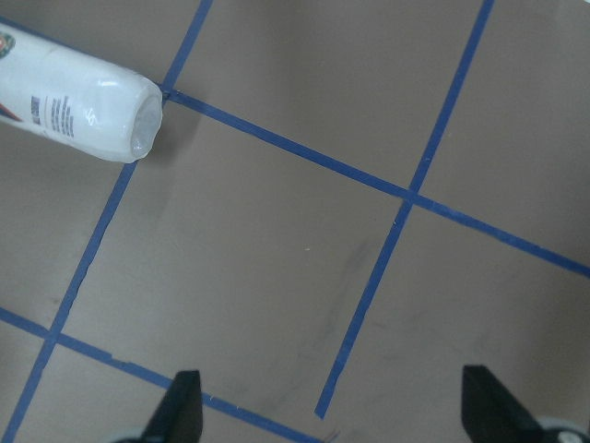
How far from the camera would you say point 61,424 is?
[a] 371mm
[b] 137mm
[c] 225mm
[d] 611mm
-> [a] 371mm
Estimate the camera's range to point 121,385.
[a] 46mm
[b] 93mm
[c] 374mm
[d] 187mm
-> [c] 374mm
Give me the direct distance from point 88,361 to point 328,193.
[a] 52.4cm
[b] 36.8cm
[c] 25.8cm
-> [c] 25.8cm
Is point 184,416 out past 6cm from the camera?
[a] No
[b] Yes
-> [b] Yes
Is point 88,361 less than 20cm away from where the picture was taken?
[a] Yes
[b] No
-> [b] No
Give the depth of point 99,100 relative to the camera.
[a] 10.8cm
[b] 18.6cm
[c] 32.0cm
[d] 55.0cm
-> [c] 32.0cm
